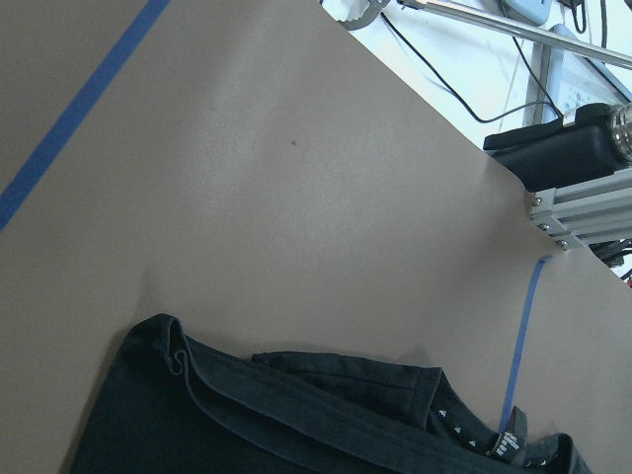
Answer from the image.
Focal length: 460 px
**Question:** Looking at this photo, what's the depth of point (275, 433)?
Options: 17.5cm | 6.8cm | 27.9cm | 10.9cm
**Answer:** 27.9cm

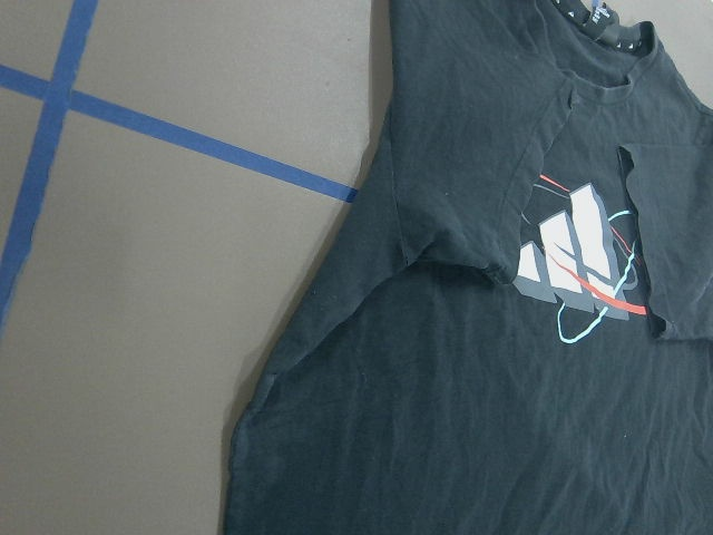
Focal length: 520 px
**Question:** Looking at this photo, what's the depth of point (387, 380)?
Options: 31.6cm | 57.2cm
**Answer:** 31.6cm

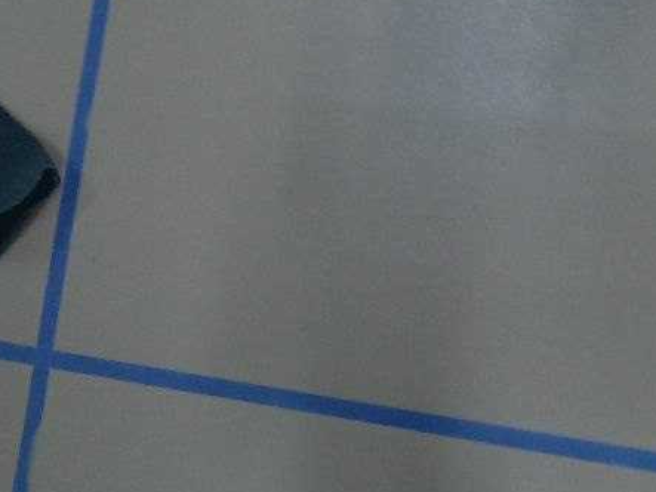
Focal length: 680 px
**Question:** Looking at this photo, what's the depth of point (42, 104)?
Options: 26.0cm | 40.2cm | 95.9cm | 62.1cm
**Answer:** 40.2cm

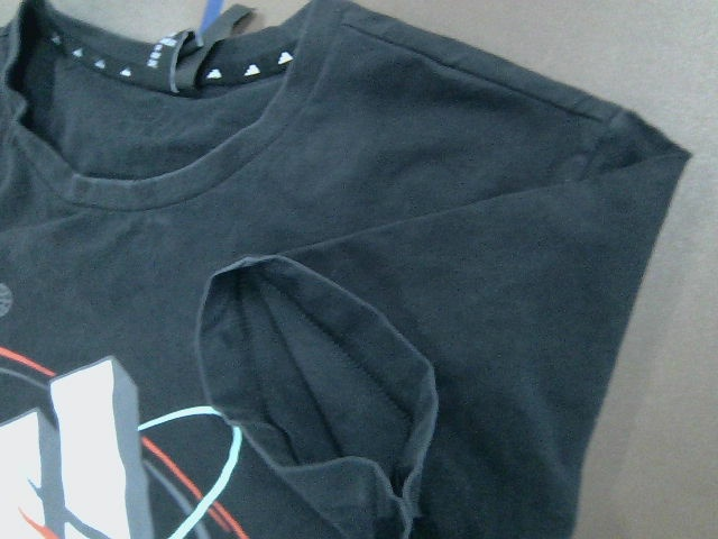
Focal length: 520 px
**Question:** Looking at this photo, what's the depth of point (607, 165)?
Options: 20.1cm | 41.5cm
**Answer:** 20.1cm

